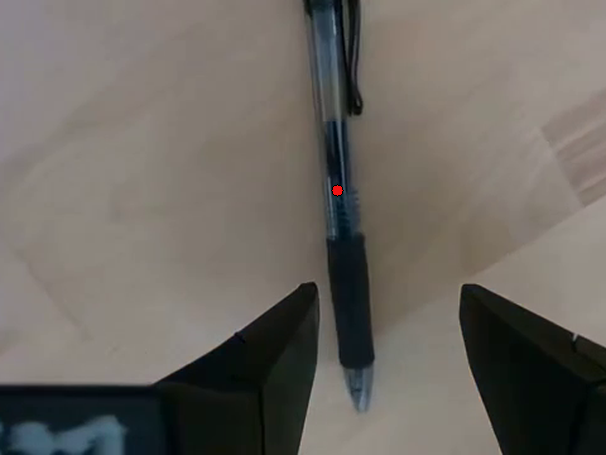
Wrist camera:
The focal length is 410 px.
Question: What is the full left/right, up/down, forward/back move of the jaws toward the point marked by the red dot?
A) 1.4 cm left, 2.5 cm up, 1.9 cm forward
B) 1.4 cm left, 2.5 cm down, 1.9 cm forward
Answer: A

